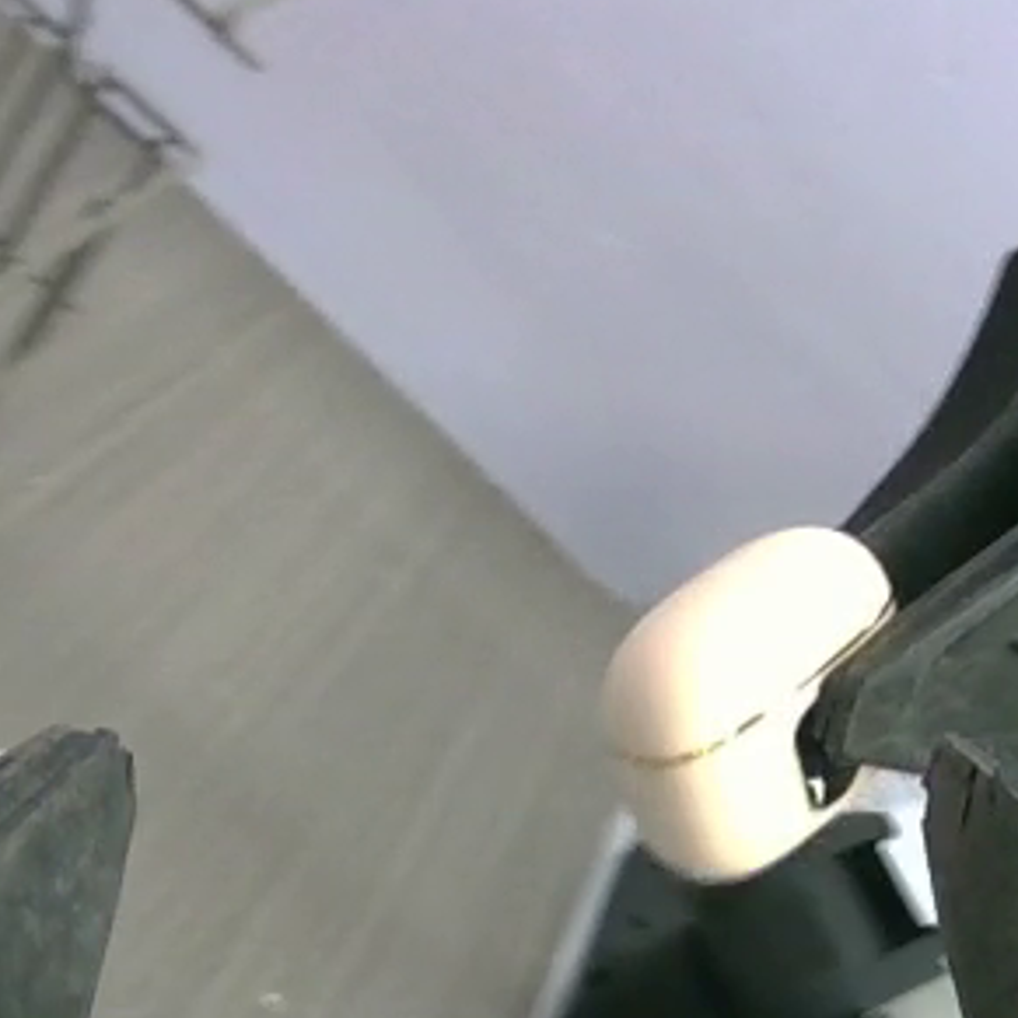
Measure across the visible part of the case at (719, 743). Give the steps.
Real size ≈ 5.2 cm
Endpoints: (682, 871), (782, 532)
Apparent size = √((782 - 682)² + (871 - 532)²) = 353 px
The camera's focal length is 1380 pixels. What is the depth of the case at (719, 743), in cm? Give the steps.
Depth = focal length × real size / apparent size = 1380 × 5.2 / 353 = 20.3 cm
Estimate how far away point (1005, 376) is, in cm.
25.6
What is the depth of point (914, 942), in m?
0.49
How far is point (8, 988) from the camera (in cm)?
11.5
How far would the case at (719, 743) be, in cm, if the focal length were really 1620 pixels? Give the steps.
Depth = focal length × real size / apparent size = 1620 × 5.2 / 353 = 23.9 cm
